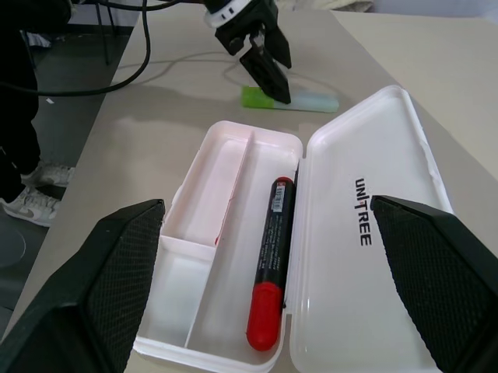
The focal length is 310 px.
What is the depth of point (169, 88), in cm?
38.1
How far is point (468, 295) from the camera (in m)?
0.06
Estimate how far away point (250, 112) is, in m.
0.36
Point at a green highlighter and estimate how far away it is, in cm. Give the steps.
Pixel: (305, 101)
Endpoints: (241, 96), (337, 103)
Span in the image = √((337 − 241)² + (103 − 96)²) = 96 px
Physical span ≈ 11.9 cm
Distance = focal length × physical span ÷ span in the image = 310 × 11.9 ÷ 96 = 38.4 cm
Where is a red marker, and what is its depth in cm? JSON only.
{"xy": [265, 315], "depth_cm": 18.8}
